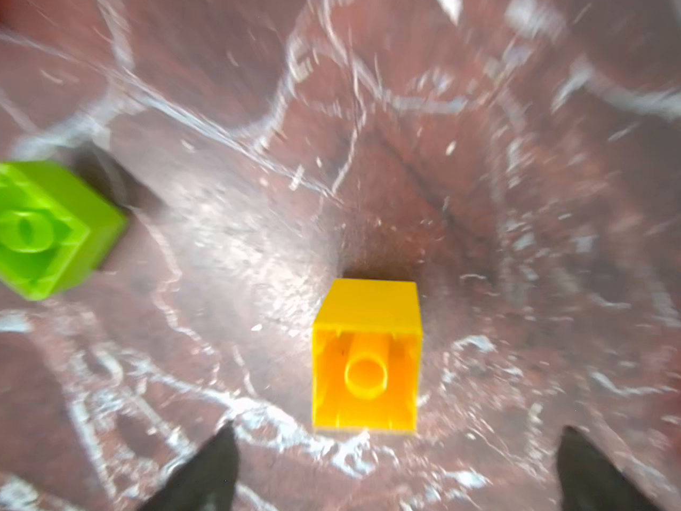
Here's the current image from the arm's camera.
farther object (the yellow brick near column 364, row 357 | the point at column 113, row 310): the point at column 113, row 310
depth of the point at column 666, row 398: 13.8 cm
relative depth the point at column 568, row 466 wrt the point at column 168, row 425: -9.5 cm
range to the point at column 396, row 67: 12.4 cm
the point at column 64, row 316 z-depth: 17.1 cm
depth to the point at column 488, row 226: 13.2 cm
